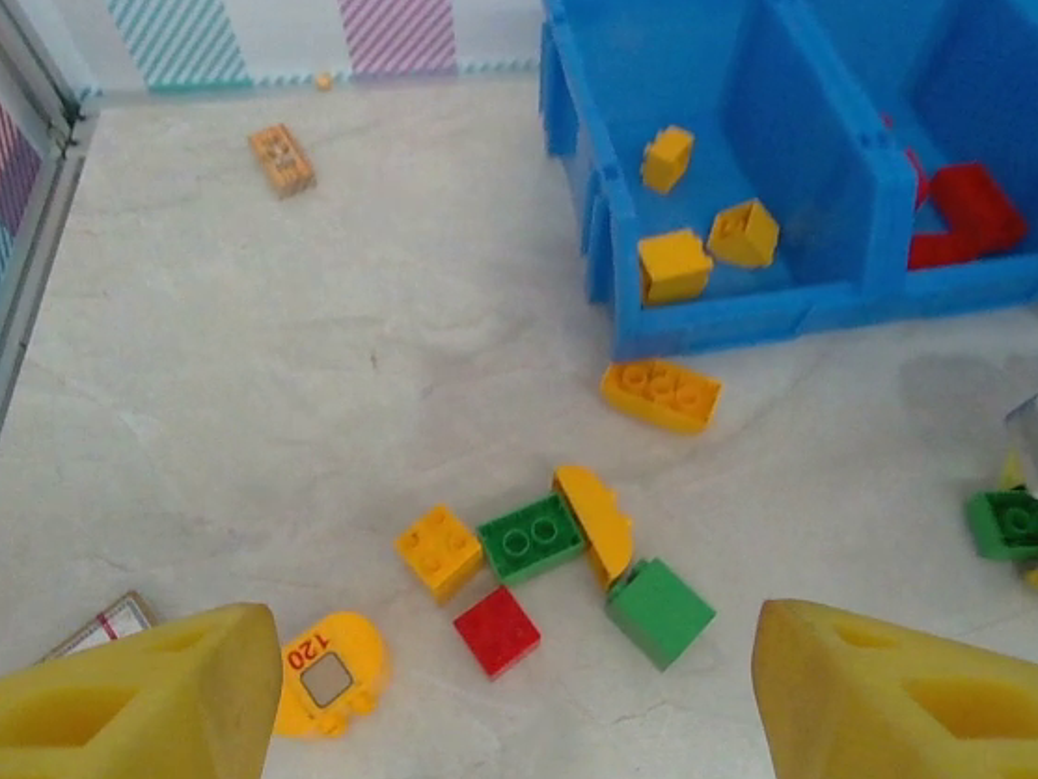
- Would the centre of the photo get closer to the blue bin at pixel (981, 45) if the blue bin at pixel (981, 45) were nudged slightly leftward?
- yes
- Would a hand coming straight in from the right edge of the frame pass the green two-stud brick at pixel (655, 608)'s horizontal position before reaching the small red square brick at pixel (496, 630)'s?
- yes
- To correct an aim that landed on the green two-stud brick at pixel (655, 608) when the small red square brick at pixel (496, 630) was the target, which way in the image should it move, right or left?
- left
